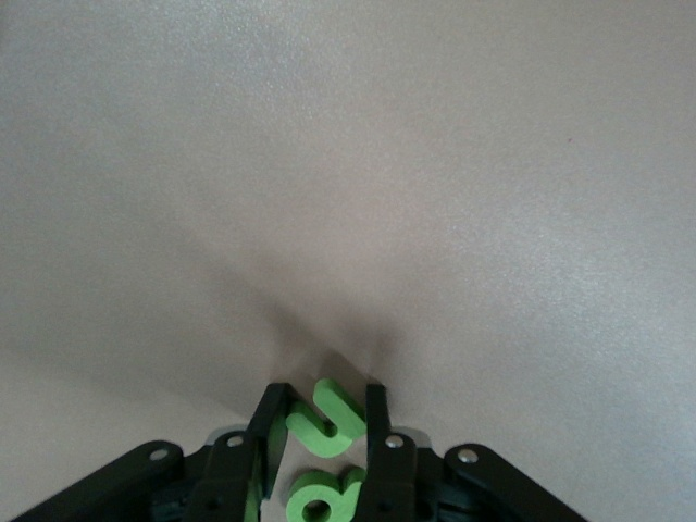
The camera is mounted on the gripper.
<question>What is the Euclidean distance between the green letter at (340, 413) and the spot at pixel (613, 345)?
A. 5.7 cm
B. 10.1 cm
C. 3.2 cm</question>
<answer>B.</answer>
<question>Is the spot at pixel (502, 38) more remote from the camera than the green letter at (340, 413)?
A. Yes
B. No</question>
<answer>B.</answer>
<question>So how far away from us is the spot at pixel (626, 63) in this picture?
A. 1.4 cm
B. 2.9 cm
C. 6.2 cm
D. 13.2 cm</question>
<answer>D.</answer>
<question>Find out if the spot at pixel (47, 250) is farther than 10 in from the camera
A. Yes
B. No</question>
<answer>B.</answer>
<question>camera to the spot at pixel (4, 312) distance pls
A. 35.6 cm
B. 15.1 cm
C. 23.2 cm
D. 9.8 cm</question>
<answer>B.</answer>
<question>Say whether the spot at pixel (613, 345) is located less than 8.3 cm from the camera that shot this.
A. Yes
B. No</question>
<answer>B.</answer>
